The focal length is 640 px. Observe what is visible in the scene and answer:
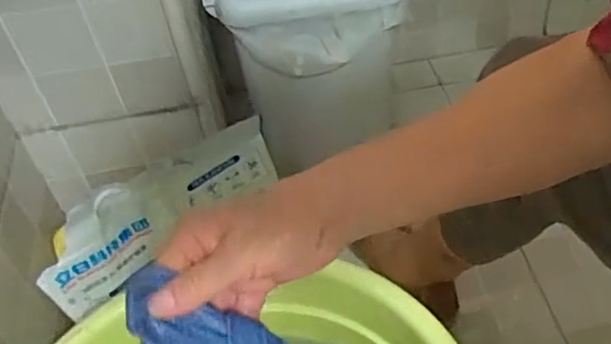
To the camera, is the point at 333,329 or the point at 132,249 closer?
the point at 333,329

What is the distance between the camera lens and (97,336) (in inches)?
21.69

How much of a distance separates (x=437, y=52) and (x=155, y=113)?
25.69 inches

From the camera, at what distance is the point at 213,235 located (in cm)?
37.9

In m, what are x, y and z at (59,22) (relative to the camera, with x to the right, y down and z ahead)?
(-0.243, -0.151, 0.669)

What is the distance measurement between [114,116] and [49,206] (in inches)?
5.62

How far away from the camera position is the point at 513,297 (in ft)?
2.74

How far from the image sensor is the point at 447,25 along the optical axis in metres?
1.20

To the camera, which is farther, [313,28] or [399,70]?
[399,70]

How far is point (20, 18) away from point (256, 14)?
27.3 centimetres

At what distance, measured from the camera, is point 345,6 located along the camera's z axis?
0.82 metres

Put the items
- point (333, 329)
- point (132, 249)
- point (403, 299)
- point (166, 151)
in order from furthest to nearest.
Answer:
point (166, 151), point (132, 249), point (333, 329), point (403, 299)

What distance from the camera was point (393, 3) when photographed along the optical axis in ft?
2.72

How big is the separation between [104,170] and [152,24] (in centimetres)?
20.8

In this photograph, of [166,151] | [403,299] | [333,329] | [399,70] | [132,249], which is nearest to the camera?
[403,299]

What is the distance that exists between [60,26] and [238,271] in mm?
421

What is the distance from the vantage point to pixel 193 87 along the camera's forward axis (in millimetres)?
757

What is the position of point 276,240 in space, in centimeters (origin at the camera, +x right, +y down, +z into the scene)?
(-1.5, 3.8, 37.5)

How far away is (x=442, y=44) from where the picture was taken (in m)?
1.22

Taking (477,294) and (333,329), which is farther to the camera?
(477,294)

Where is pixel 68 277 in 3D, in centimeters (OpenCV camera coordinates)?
(-23.5, 10.4, 69.1)

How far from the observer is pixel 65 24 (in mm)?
672

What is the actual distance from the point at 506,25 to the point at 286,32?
1.877ft
